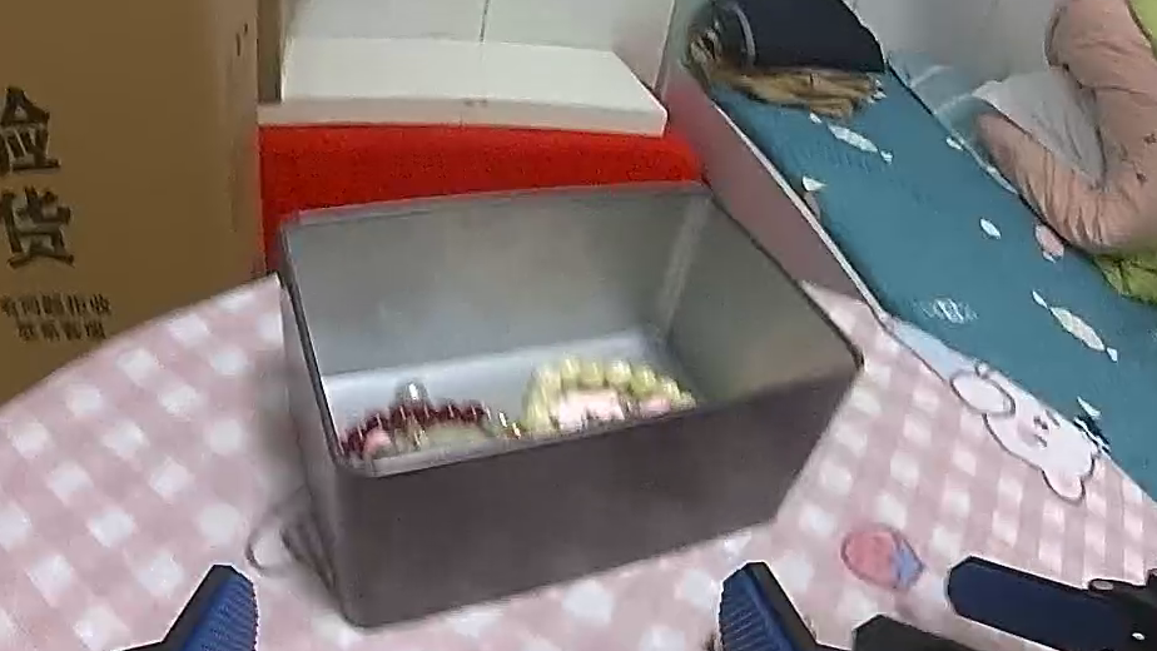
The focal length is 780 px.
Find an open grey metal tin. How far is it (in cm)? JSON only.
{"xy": [555, 502], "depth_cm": 18.3}
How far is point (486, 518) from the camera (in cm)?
17.8
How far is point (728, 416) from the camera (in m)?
0.184
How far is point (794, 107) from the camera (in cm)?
127.9
